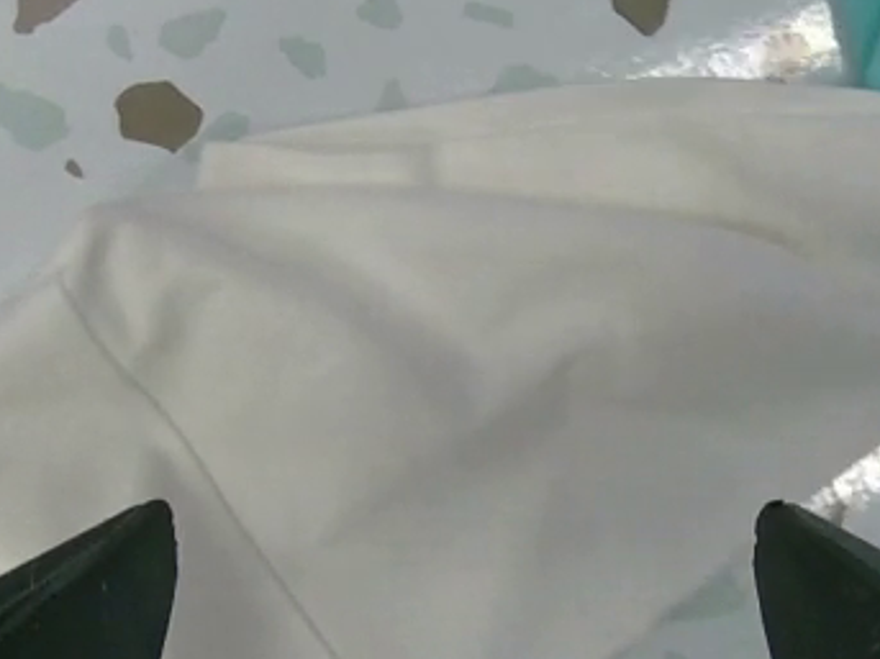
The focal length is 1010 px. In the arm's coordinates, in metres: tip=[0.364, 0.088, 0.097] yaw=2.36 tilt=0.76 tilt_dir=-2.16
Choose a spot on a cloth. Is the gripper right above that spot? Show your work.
Cloth: at (465, 380)
Spot straight below the gripper: (535, 440)
Offset right in the image ≈ -0.015 m
Offset up in the image ≈ 0.013 m
Image right, in the arm's axes = (cos(yaw), sin(yaw)) = (cos(2.36), sin(2.36)) = (-0.710, 0.704)
Image up, in the arm's axes = (-sin(yaw), cos(yaw)) = (-0.704, -0.710)
Move = offset right × image right + offset up × image up = -0.015 × (-0.710, 0.704) + 0.013 × (-0.704, -0.710) = (0.001, -0.020) m
Target = tip + move = (0.364, 0.088) + (0.001, -0.020) = (0.365, 0.068) m
Distance to move = √(0.001² + (-0.020)²) = 0.02002 m
Lined up (within 0.02 m)? 0.02002 ≥ 0.02, so no
